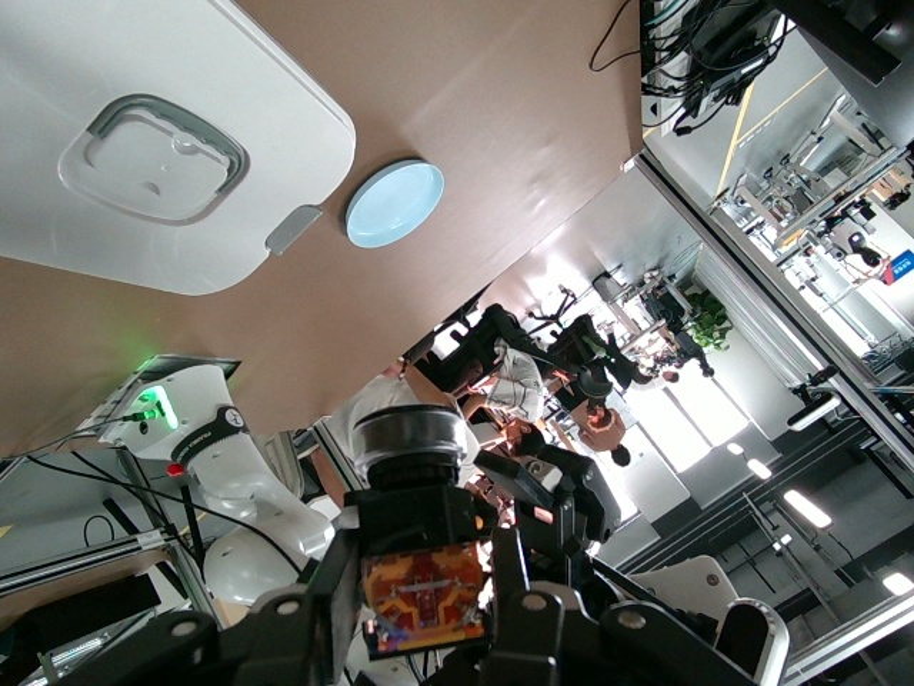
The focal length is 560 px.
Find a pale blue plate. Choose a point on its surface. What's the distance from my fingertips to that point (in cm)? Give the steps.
Where the fingertips would meet: at (426, 558), depth ≈ 16.4 cm
Pale blue plate: at (397, 199), depth ≈ 91.0 cm
Ahead = object depth - fingertip depth = 91.0 - 16.4 = 74.6 cm
Right of the fingertips ≈ -9.5 cm
Down from the fingertips ≈ -30.8 cm
Distance = sqrt(ahead^2 + right^2 + down^2) = sqrt(74.6^2 + (-9.5)^2 + (-30.8)^2) = 81.3 cm
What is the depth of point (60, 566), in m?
1.448
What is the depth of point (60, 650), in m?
1.499
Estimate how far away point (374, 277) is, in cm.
111.7
